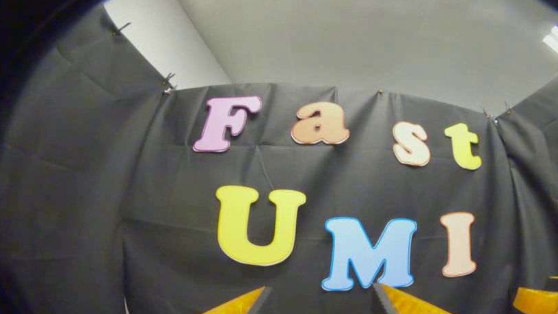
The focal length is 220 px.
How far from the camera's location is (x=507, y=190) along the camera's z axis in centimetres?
59.2

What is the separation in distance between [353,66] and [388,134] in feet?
5.630

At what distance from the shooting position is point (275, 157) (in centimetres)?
96.0

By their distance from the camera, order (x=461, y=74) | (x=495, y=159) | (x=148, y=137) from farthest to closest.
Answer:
(x=461, y=74) → (x=148, y=137) → (x=495, y=159)

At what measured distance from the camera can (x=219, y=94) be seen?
118.9 cm

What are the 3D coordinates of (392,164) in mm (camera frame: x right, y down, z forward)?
(480, 24, 845)

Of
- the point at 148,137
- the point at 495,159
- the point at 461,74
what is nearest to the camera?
the point at 495,159

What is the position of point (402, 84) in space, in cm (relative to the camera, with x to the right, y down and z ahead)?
(142.4, -108.0, 223.7)

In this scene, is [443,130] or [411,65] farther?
[411,65]

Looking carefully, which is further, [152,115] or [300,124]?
[152,115]

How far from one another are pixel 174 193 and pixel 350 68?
2.284 m

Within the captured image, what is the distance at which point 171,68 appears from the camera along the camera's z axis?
166.1cm

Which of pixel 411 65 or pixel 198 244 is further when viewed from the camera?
pixel 411 65

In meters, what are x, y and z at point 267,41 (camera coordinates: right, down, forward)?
(-0.189, -1.452, 2.104)

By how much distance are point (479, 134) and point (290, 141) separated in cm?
106.4

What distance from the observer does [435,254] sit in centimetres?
63.0

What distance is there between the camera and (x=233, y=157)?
98.8 centimetres

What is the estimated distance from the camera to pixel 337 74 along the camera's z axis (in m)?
2.396

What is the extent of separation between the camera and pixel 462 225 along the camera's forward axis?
0.650m

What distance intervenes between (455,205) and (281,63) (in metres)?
2.396

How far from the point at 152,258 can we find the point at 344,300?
2.814ft

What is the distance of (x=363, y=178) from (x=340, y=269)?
1.392 feet

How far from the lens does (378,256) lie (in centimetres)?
68.4
